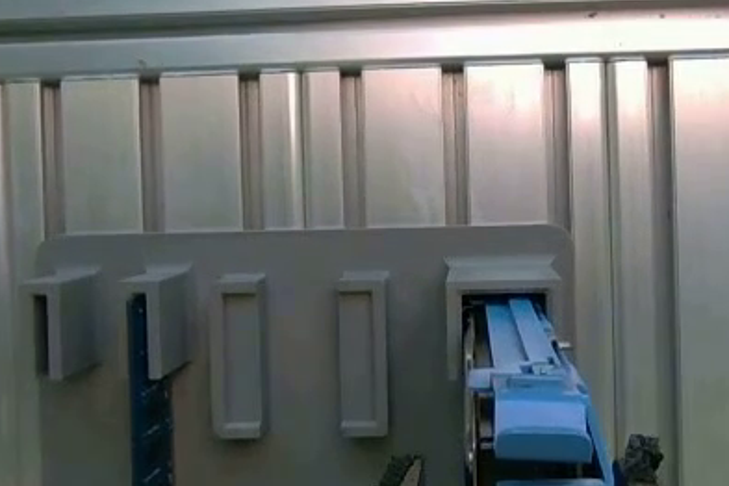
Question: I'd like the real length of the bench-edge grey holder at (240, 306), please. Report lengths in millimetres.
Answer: About 60 mm.

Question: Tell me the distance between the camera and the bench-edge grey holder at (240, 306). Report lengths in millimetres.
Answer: The bench-edge grey holder at (240, 306) sits about 270 mm away.

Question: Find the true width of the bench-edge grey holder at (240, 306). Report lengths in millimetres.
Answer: About 20 mm.

